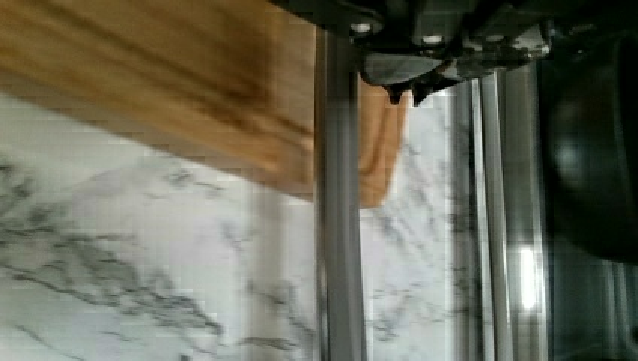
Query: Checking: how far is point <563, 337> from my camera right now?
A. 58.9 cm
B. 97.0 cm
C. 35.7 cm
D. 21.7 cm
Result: C. 35.7 cm
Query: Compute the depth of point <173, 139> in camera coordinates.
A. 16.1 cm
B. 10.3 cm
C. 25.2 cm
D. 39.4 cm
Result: A. 16.1 cm
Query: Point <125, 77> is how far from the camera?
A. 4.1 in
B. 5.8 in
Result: B. 5.8 in
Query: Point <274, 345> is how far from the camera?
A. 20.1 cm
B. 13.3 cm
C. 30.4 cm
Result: A. 20.1 cm
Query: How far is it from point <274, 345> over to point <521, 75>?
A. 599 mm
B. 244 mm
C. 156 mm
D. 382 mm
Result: B. 244 mm
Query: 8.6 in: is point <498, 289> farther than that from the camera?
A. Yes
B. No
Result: A. Yes
